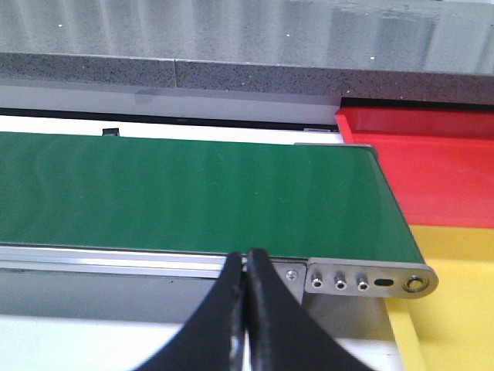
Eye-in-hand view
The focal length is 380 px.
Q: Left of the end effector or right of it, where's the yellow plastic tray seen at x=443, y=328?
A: Right, I think.
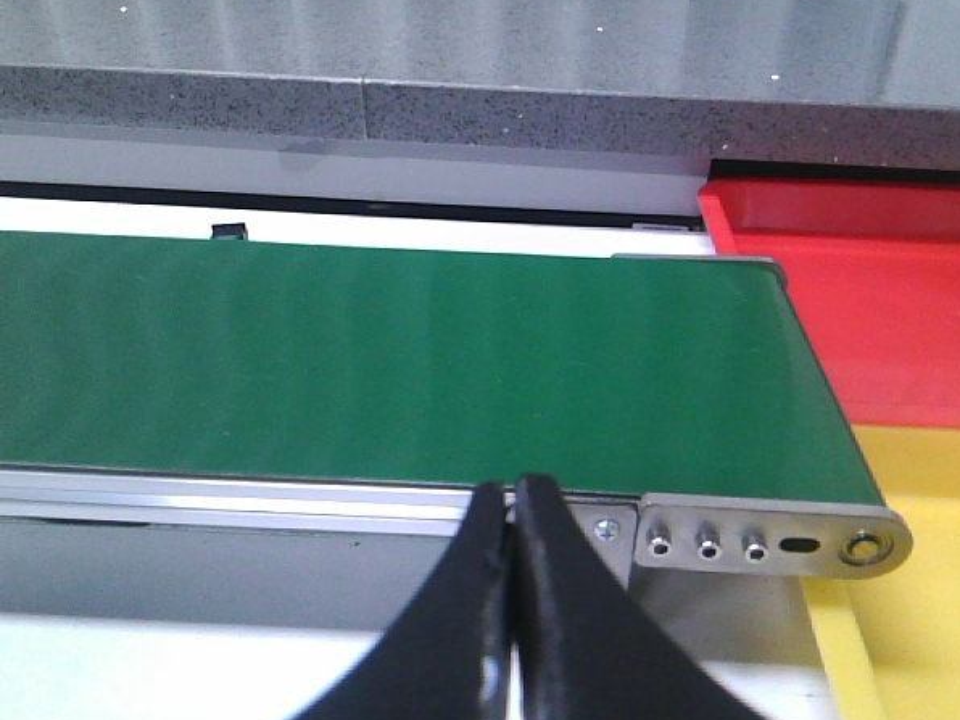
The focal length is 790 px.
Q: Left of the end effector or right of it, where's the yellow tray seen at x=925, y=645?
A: Right, I think.
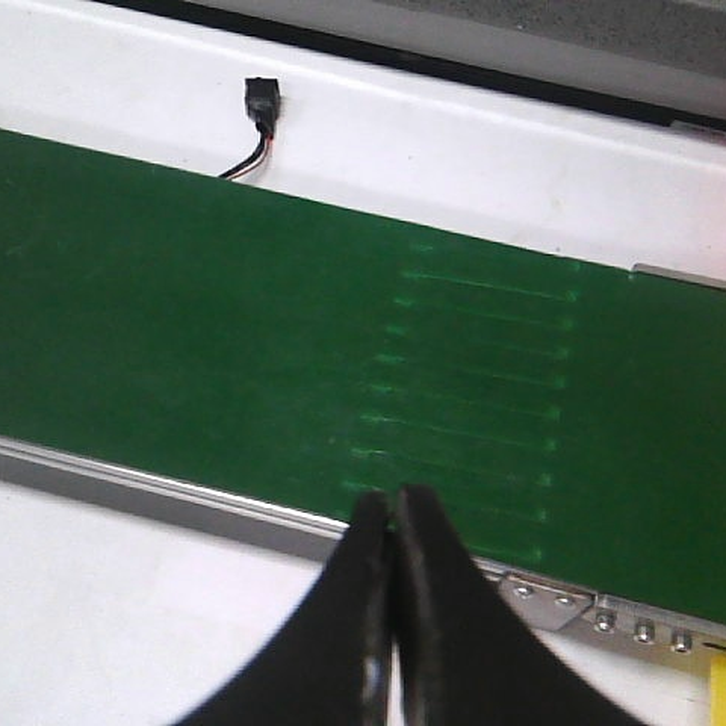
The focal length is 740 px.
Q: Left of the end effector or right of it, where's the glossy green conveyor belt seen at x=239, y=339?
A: Left, I think.
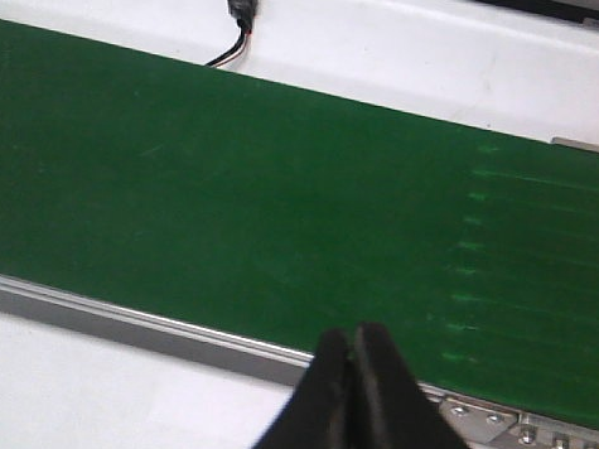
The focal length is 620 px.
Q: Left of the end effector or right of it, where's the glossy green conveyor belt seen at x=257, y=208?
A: Left, I think.
